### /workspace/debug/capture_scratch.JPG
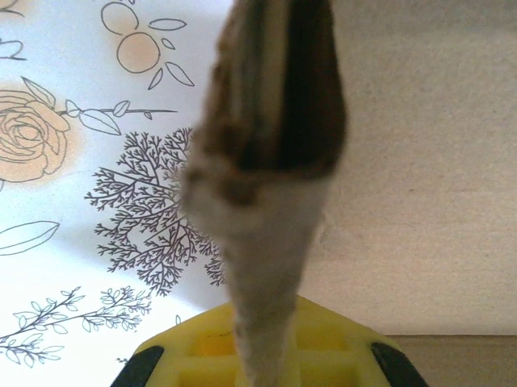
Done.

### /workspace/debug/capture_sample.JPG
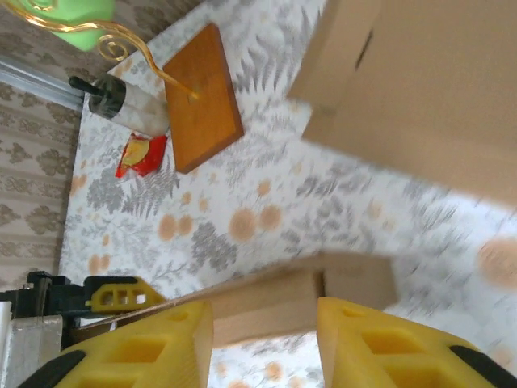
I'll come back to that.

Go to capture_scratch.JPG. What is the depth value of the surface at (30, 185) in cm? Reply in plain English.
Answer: Relative to the camera, the surface at (30, 185) sits at a depth of 9.3 cm.
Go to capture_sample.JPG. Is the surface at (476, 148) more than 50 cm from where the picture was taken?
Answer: Nope.
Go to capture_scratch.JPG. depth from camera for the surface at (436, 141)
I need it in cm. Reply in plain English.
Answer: The depth of the surface at (436, 141) is 11.5 cm.
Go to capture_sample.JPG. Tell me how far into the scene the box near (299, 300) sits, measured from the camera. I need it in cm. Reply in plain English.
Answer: The depth of the box near (299, 300) is 17.0 cm.
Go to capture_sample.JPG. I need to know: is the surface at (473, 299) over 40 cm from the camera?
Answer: Nope.
